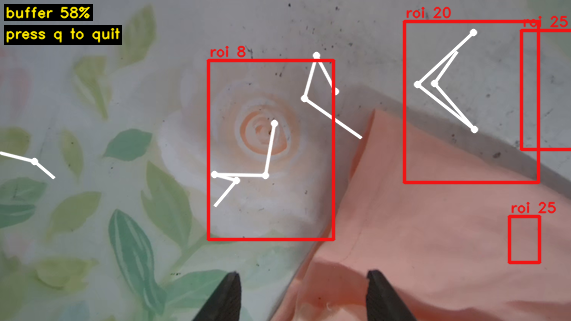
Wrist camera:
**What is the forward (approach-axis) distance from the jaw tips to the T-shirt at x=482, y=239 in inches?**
1.6 inches

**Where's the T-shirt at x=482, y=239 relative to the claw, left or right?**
Right

